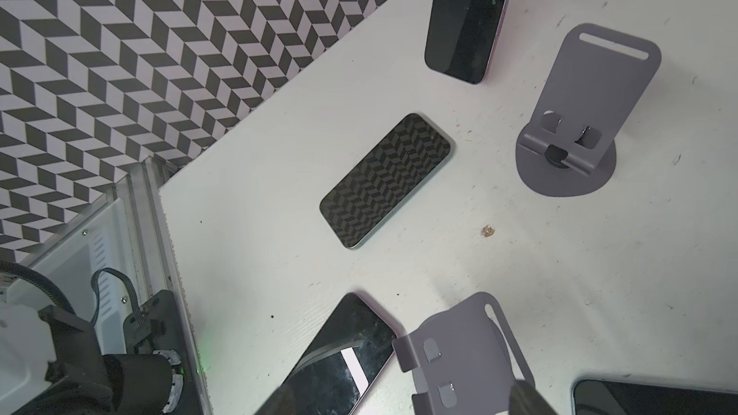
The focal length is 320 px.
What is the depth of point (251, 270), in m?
0.37
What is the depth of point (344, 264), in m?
0.34
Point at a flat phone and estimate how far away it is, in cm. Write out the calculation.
Location: (335, 383)
Opposite edges: (295, 366), (355, 407)
Apparent size = √((355 - 295)² + (407 - 366)²) = 73 px
True size ≈ 7.0 cm
Distance from the camera = focal length · true size / apparent size = 320 · 7.0 / 73 = 30.7 cm
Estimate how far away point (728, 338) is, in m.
0.22
